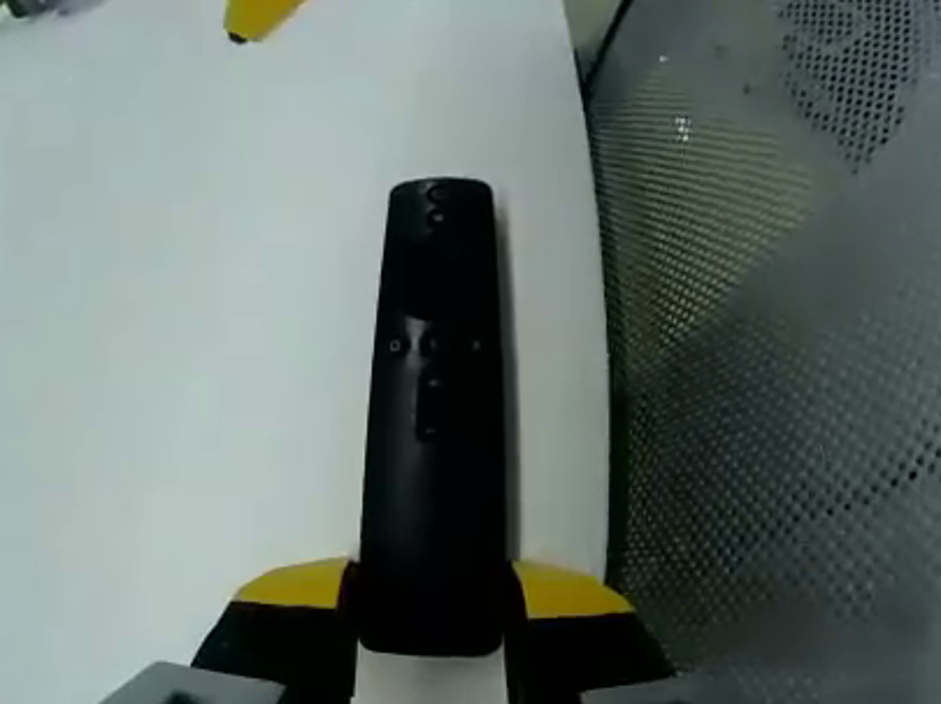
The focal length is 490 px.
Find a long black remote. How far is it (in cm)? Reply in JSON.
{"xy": [433, 563], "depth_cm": 10.3}
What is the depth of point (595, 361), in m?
0.15
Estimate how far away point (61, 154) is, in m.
0.21
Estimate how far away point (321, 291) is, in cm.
16.6
